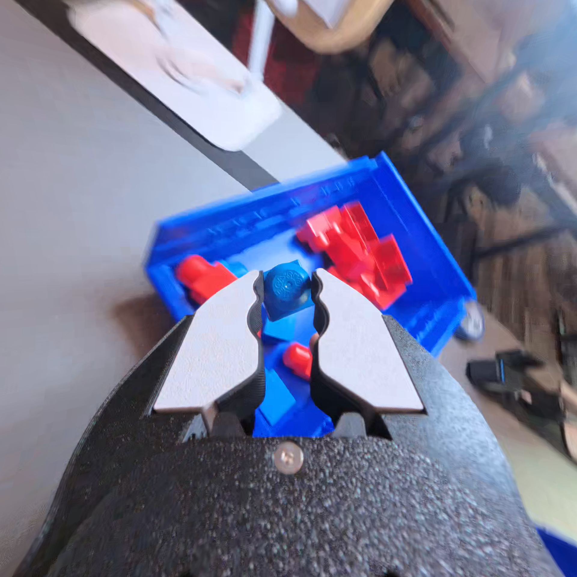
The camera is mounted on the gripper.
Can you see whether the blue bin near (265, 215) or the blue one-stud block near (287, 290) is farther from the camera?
The blue bin
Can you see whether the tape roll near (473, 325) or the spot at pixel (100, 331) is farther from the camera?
The tape roll near (473, 325)
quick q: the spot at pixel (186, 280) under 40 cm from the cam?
Yes
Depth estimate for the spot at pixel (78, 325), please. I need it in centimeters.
Around 20.4 cm
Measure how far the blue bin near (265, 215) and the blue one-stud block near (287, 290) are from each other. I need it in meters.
Around 0.121 m
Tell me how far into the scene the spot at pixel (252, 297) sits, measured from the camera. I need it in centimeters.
Around 10.4 cm
